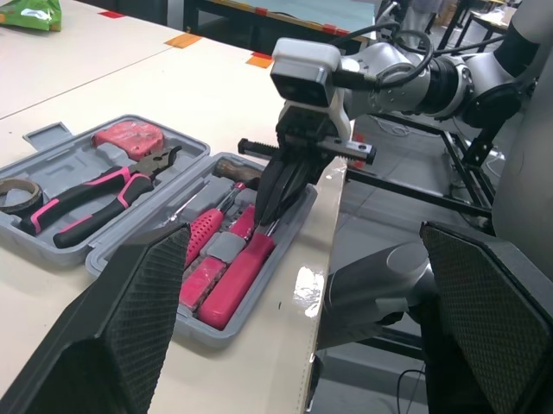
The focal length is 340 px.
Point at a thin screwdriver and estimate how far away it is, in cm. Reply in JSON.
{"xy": [218, 310], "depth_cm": 22.6}
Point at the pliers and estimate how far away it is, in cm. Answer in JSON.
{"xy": [135, 178], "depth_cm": 31.1}
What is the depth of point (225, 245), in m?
0.272
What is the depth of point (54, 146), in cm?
32.2
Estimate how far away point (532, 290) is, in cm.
6.3
